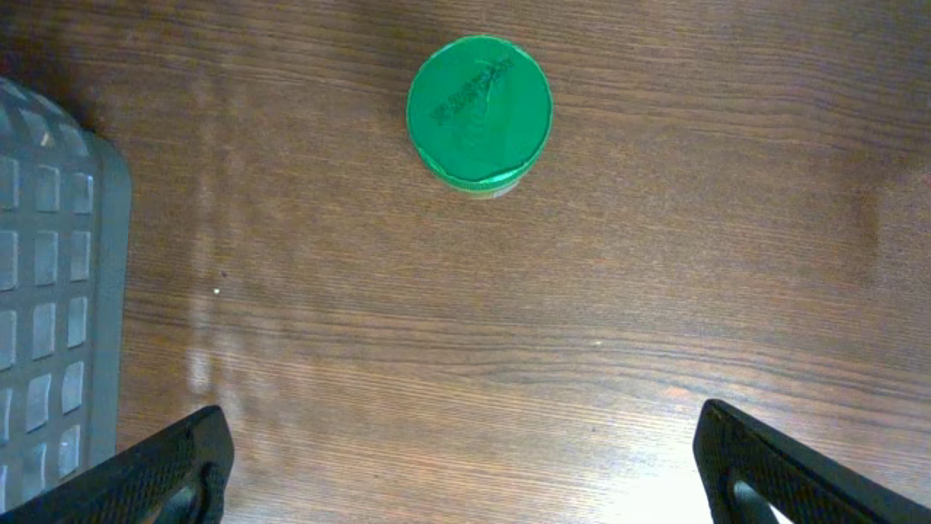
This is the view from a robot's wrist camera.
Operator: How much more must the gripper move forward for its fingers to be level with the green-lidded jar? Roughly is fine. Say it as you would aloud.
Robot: Fifteen centimetres
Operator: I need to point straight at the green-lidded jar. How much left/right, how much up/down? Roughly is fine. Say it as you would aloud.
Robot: One centimetre to the right, then four centimetres up
